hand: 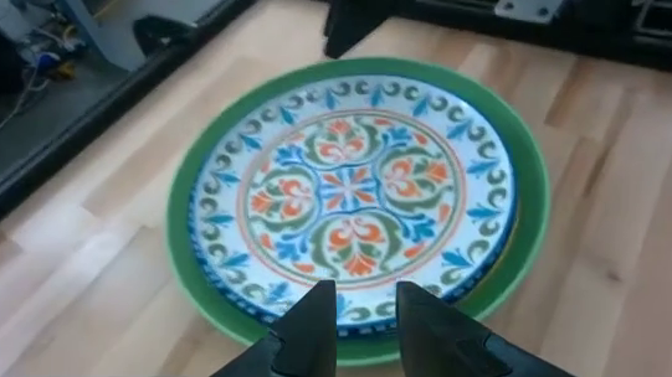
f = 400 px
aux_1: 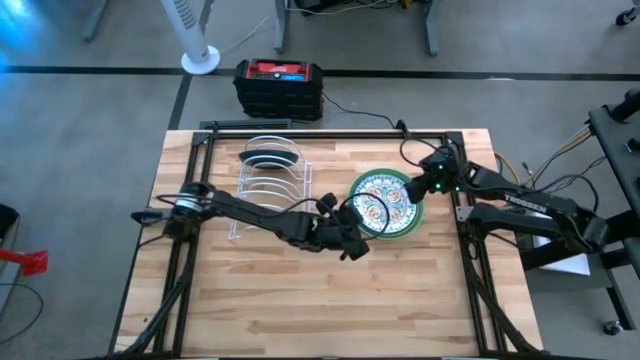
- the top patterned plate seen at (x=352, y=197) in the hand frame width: 0.201 m.
